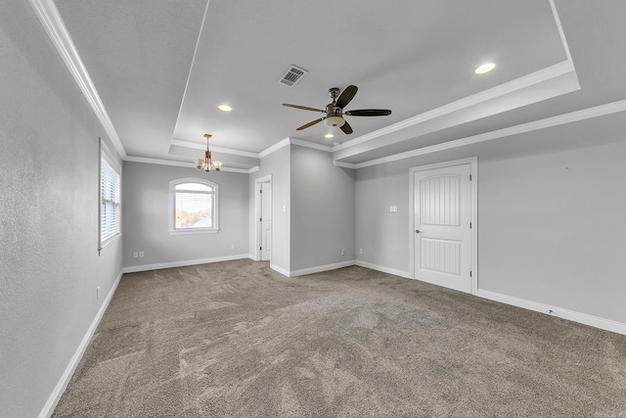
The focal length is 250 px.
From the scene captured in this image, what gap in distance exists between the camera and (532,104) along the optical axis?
2.61 m

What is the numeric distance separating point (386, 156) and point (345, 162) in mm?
917

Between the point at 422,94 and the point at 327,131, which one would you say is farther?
the point at 327,131

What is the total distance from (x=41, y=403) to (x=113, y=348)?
92 centimetres

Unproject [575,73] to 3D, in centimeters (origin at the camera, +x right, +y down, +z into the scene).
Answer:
(239, -123, 224)

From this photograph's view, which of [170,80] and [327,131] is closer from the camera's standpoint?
[170,80]

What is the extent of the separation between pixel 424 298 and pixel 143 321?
12.4 feet

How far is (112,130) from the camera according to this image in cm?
359

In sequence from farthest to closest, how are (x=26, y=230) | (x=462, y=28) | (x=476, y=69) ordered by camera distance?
1. (x=476, y=69)
2. (x=462, y=28)
3. (x=26, y=230)

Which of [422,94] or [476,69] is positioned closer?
[476,69]

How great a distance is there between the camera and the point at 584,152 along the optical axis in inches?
113

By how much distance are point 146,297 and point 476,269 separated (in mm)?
5057

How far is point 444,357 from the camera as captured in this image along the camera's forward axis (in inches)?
86.5

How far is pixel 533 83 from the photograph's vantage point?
8.35ft

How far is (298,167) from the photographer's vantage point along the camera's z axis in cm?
486

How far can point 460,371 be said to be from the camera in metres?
2.01

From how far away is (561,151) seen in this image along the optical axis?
302cm

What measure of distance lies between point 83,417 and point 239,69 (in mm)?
2936

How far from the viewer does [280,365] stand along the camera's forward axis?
82.1 inches

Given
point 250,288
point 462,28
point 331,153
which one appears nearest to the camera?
point 462,28

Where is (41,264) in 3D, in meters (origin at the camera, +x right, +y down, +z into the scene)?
(-1.69, 0.35, 1.53)

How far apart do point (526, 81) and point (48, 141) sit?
13.8 feet

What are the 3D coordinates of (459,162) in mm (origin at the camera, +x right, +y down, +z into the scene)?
(2374, -762, 3986)
